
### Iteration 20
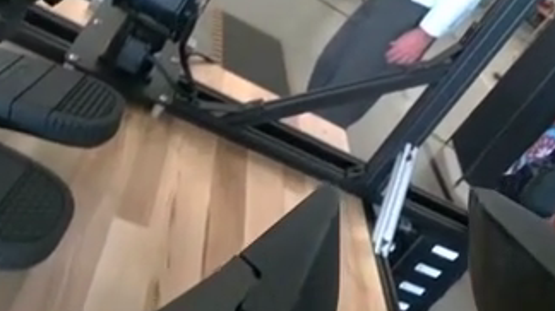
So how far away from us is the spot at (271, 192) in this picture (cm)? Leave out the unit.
69.9
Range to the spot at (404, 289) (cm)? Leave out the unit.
87.2
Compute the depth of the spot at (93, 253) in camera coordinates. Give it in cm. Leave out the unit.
49.5

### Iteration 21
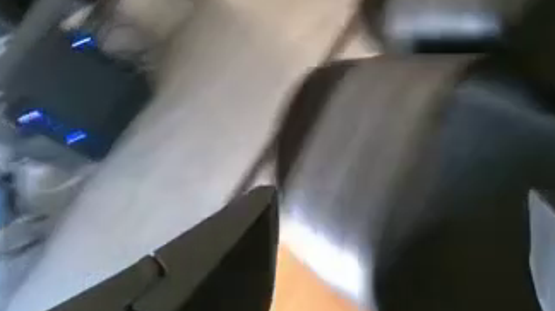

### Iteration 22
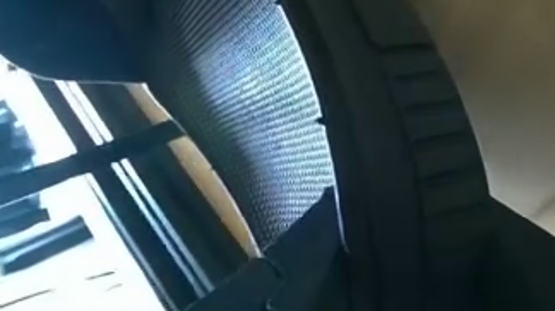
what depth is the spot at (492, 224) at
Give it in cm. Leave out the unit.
8.3
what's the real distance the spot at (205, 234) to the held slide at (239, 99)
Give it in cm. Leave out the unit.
10.0
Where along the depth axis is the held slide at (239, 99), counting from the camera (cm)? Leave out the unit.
16.6
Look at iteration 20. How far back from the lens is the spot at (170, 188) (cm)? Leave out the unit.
60.7
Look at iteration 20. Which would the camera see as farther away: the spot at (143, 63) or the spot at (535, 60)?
spot at (535, 60)

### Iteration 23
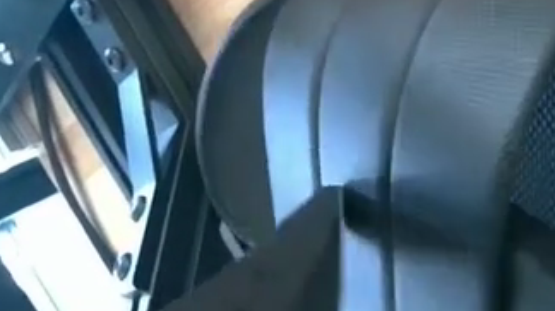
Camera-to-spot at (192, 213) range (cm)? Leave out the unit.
20.7
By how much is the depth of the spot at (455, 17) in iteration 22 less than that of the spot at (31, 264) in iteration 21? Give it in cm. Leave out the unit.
291.8

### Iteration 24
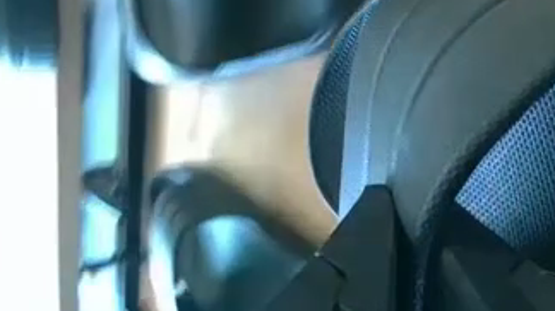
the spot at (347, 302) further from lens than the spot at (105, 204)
No.
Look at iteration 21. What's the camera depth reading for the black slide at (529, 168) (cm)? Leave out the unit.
17.2
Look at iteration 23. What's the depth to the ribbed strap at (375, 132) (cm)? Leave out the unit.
9.5
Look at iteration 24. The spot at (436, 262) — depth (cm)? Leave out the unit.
7.8
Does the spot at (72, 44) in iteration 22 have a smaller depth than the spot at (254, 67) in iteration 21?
Yes.
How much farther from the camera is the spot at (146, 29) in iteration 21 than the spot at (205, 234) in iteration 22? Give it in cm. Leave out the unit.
305.9
